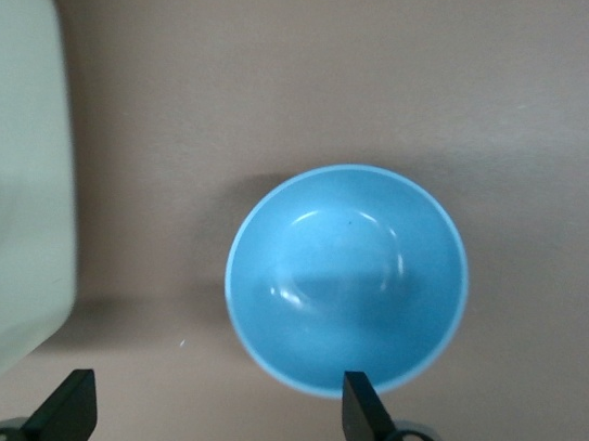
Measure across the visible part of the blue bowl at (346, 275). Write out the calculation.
True size: about 13.5 cm
Edge pixels: (226, 281), (466, 281)
Size in pixels = 466 - 226 = 240 px
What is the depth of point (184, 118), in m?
0.275
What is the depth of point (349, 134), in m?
0.274
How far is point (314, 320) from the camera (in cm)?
28.3
